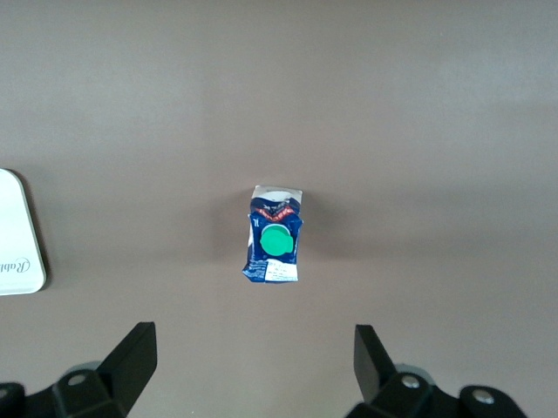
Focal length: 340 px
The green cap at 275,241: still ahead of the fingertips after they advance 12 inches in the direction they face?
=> Nope
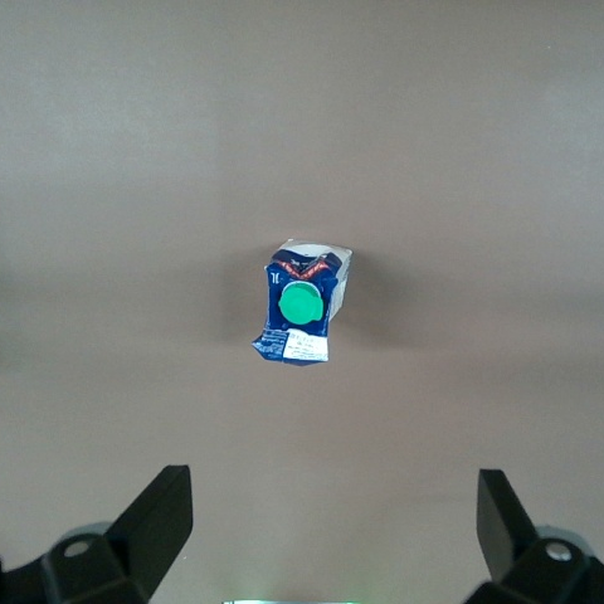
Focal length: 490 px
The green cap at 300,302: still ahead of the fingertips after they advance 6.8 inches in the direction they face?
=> Yep
